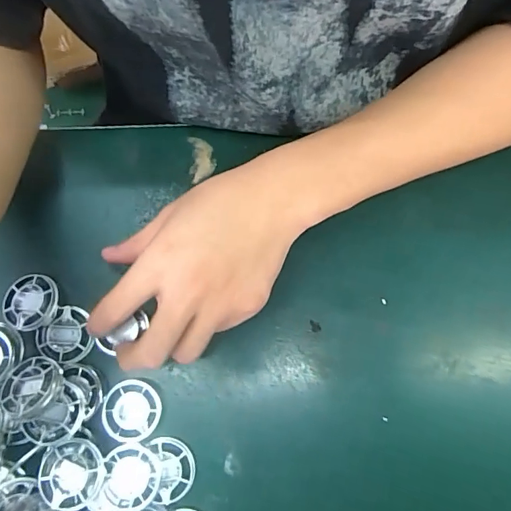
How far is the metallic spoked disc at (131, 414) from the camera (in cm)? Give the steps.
Opposite edges: (130, 379), (130, 441)
Actual span ≈ 4.2 cm
Span in the image = 441 - 379 = 62 px
Focal length ≈ 440 px
Depth = focal length * actual span / span in the image = 440 * 4.2 / 62 = 29.8 cm
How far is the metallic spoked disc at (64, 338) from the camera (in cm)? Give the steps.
Opposite edges: (34, 340), (94, 340)
Actual span ≈ 4.1 cm
Span in the image = 94 - 34 = 60 px
Depth = focal length * actual span / span in the image = 440 * 4.1 / 60 = 30.1 cm
